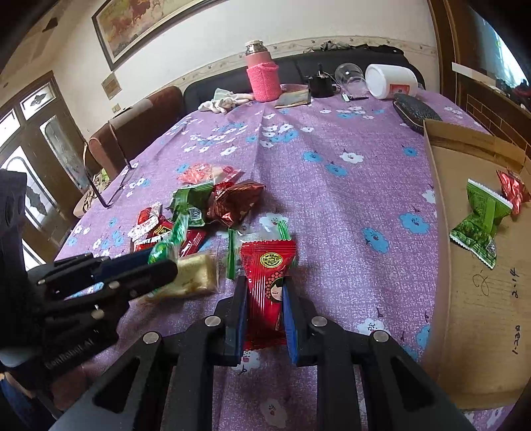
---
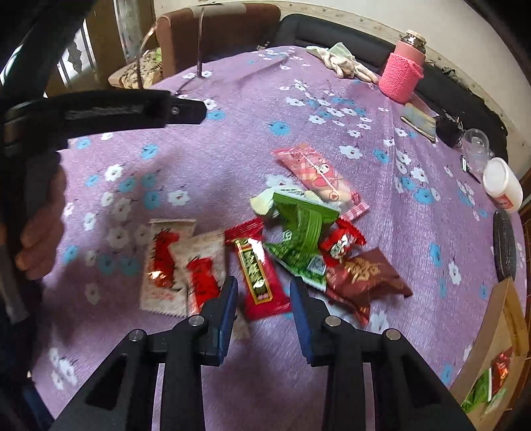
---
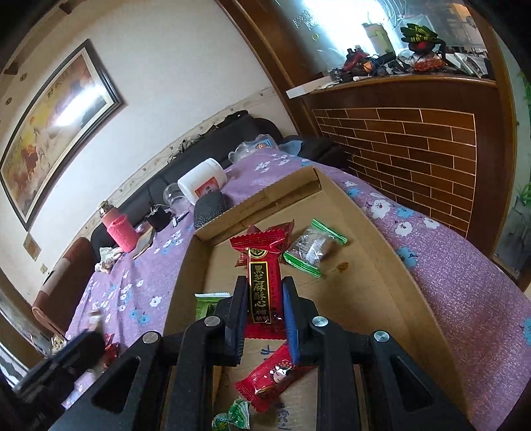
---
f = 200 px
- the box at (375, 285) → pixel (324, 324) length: 9.0 centimeters
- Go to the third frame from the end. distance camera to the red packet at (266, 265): 11.9 centimeters
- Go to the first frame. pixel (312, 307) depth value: 9.1 centimeters
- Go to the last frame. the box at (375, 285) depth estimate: 14.0 centimeters
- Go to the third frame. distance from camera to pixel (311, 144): 108.0 centimeters
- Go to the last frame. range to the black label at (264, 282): 11.3 centimeters
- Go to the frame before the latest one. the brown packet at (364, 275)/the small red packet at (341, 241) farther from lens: the small red packet
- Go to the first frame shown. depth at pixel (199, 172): 25.2 centimeters
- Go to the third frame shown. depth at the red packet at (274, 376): 10.8 centimeters
